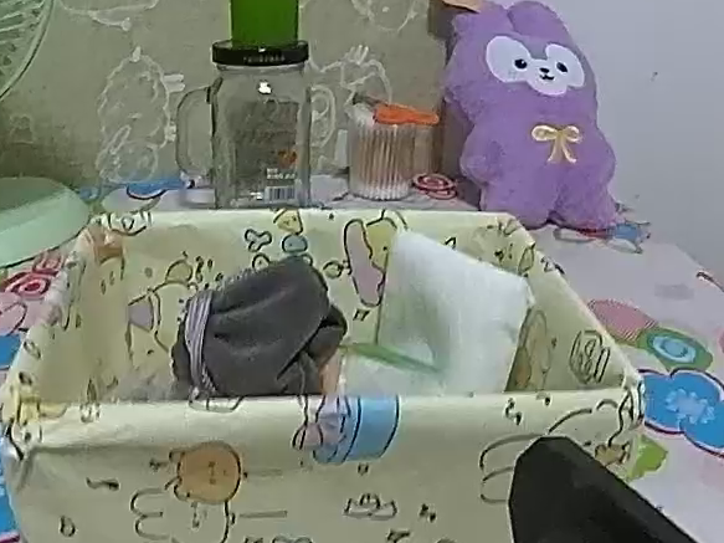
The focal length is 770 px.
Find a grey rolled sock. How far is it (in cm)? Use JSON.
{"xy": [257, 329], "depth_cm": 25.8}
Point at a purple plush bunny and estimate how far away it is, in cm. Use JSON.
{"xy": [532, 117], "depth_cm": 56.4}
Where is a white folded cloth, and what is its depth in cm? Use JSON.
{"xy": [456, 316], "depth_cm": 29.5}
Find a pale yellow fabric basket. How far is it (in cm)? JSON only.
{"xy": [278, 511], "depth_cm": 22.5}
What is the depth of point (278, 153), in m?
0.540
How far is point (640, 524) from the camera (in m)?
0.079
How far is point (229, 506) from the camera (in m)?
0.223
